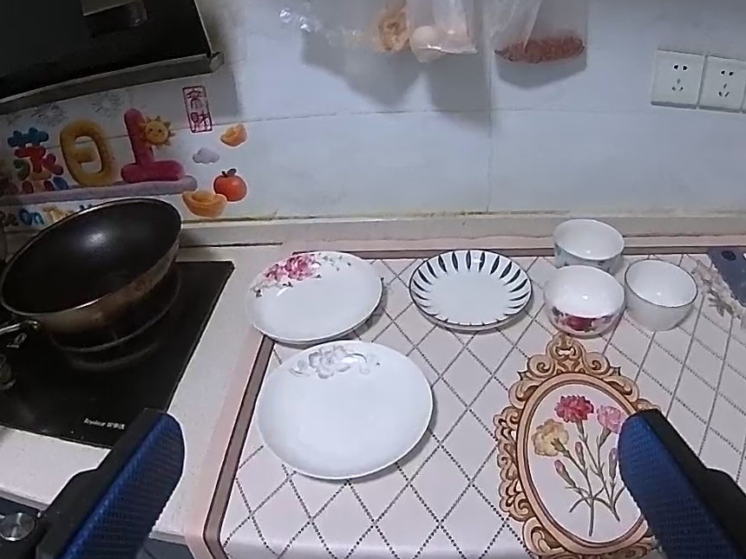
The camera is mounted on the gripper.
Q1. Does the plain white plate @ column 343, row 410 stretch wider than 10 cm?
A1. Yes.

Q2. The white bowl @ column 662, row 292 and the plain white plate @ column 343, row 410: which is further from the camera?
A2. The white bowl.

